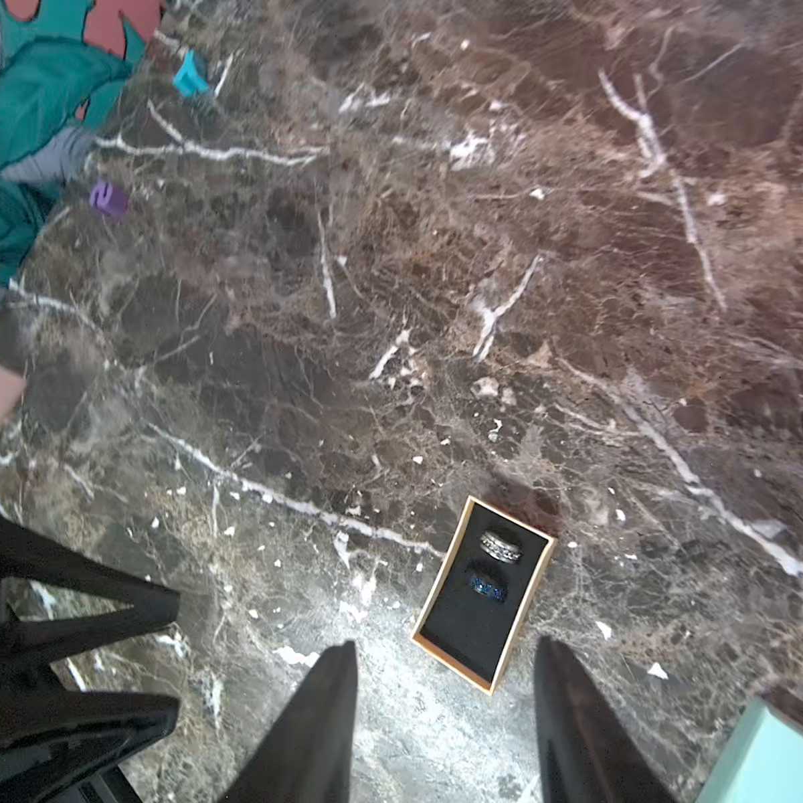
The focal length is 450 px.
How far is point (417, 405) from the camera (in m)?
0.29
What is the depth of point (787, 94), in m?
0.25
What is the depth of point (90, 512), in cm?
36.1
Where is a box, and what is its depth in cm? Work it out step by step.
Position in the image: (464, 628)
Edges: (437, 577), (526, 614)
Size in pixels = sqrt((526 - 437)^2 + (614 - 577)^2) = 96 px
Physical size: about 4.9 cm
Depth = focal length * physical size / size in pixels = 450 * 4.9 / 96 = 23.0 cm
